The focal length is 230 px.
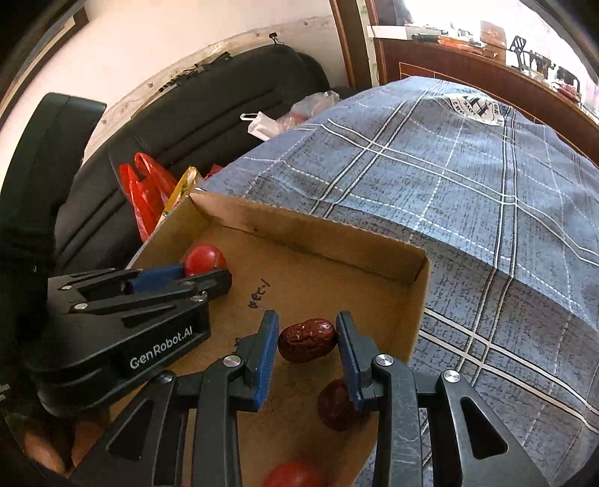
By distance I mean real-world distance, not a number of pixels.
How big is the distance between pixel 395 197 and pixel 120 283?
8.75 inches

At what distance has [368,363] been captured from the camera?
75 millimetres

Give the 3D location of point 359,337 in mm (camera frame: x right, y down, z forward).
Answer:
(23, 34, 91)

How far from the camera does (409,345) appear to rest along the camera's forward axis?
9.2 centimetres

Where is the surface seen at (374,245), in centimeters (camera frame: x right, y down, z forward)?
(4.0, -0.7, 13.0)

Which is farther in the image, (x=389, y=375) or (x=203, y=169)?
(x=203, y=169)

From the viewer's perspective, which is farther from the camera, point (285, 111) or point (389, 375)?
point (285, 111)

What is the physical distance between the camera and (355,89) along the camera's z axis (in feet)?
3.059

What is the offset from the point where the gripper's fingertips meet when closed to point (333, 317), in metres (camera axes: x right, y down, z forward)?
(0.016, 0.001, 0.010)

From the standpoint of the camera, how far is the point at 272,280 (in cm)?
16.2

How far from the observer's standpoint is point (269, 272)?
0.166 metres

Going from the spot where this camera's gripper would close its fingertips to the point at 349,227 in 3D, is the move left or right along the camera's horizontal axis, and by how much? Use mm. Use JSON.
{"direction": "right", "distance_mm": 24}

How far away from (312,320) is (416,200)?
0.136m

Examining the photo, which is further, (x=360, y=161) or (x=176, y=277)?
(x=360, y=161)

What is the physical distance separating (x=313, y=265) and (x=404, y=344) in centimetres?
8.4

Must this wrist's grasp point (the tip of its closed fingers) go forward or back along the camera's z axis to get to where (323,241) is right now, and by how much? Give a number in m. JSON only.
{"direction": "forward", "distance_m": 0.021}

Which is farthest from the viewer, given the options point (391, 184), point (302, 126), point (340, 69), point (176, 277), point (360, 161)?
point (340, 69)

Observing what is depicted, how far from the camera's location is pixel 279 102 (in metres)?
0.836

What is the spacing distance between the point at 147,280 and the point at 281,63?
1081mm

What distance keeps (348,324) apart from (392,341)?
4.2cm

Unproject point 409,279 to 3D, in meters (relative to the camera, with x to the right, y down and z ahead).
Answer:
(0.064, 0.013, 0.133)

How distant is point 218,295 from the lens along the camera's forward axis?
0.484 feet

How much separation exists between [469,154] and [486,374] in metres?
0.229

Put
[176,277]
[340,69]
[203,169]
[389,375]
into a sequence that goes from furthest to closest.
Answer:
[340,69]
[203,169]
[176,277]
[389,375]

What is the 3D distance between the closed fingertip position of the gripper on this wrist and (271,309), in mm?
32

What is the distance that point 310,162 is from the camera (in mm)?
221

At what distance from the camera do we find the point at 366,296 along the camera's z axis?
0.465ft
